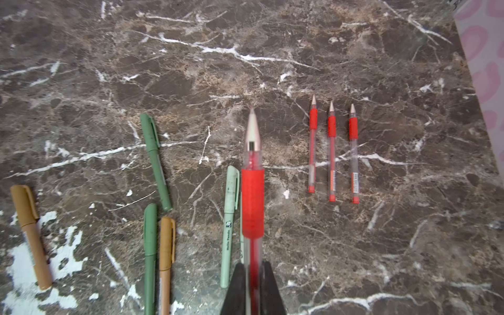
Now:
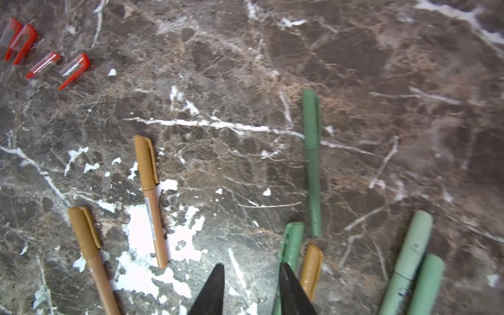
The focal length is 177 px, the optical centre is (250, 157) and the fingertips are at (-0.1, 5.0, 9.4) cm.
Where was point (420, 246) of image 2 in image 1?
[230, 188]
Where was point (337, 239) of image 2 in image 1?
[185, 207]
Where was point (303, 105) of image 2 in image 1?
[142, 125]
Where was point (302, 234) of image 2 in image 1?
[156, 211]
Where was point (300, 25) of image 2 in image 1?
[135, 78]
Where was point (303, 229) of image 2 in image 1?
[155, 208]
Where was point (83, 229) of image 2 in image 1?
out of view
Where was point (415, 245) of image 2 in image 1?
[228, 189]
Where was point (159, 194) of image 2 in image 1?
[40, 227]
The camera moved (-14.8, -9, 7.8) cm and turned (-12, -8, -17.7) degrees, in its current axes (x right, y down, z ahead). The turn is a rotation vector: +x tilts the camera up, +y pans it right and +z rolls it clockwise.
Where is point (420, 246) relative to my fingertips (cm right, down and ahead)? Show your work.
In image 1: (230, 188)
Lens distortion: small
Without the rotation = (230, 188) rotated by (12, 8, 17.7) degrees = (252, 147)
Shift in x = 252 − 420 = -168 px
Pixels from centre = 252 − 250 = 2 px
Depth = (focal length × move right − pixels from centre × move ahead) ÷ shift = (177 × (-14.8) − 2 × 7.8) ÷ (-168) = (-2619.6 − 15.6) ÷ (-168) = -2635.2 ÷ (-168) = 15.7 cm
Right of the camera ≈ 15.1 cm
Down from the camera ≈ 7.4 cm
From the fingertips = (right, down, depth) − fingertips = (15.1, 7.4, 15.7) − (-0.1, 5.0, 9.4) = (15.2, 2.4, 6.3) cm
Would the fingertips close on that exact spot? no
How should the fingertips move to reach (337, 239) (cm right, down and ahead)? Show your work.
In image 1: (185, 207)
Lens distortion: small
Without the rotation = (185, 207) rotated by (12, 8, 17.7) degrees = (207, 151)
Shift in x = 207 − 337 = -130 px
Pixels from centre = 207 − 250 = -43 px
Depth = (focal length × move right − pixels from centre × move ahead) ÷ shift = (177 × (-14.8) − (-43) × 7.8) ÷ (-130) = (-2619.6 − (-335.4)) ÷ (-130) = -2284.2 ÷ (-130) = 17.6 cm
Right of the camera ≈ 8.6 cm
Down from the camera ≈ 7.6 cm
From the fingertips = (right, down, depth) − fingertips = (8.6, 7.6, 17.6) − (-0.1, 5.0, 9.4) = (8.7, 2.6, 8.2) cm
Would the fingertips close on that exact spot? no
